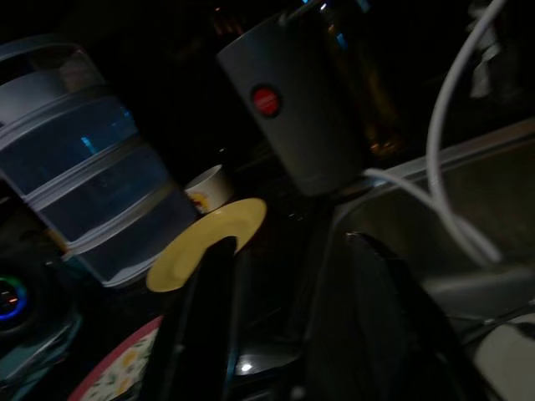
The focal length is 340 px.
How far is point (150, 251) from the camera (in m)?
0.61
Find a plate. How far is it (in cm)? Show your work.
Pixel: (238, 219)
Endpoints: (146, 280), (265, 206)
Apparent size = sqrt((265 - 146)^2 + (280 - 206)^2) = 140 px
Real size ≈ 21.7 cm
Depth = focal length * real size / apparent size = 340 * 21.7 / 140 = 52.7 cm
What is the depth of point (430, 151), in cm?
32.4
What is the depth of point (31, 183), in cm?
55.1
